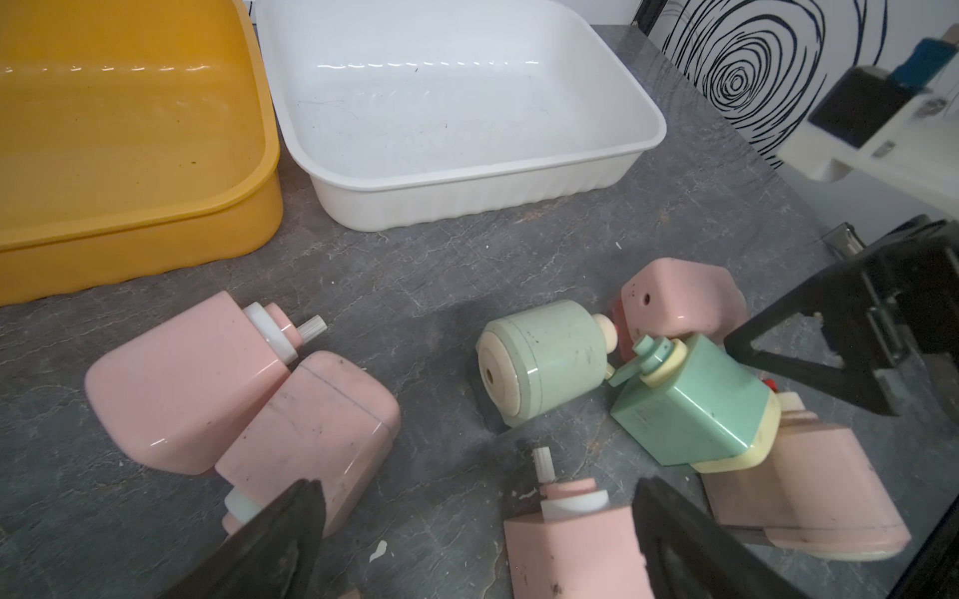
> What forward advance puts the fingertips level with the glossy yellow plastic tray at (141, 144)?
Around 24.1 cm to go.
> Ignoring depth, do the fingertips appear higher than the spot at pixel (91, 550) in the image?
Yes.
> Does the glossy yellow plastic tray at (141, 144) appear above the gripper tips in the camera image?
Yes.
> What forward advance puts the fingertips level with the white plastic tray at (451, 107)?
Around 37.7 cm to go.
